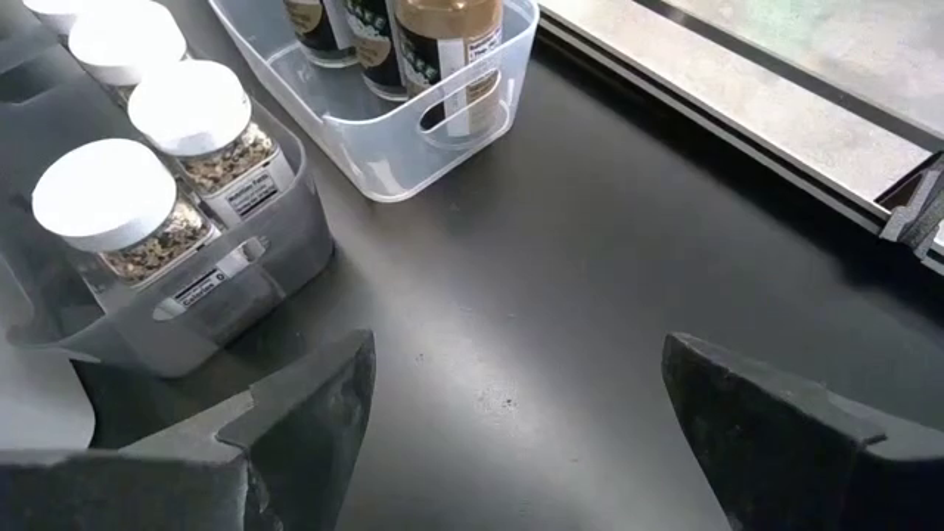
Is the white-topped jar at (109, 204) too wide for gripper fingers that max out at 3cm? Yes
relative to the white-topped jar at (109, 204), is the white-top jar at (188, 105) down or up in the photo Up
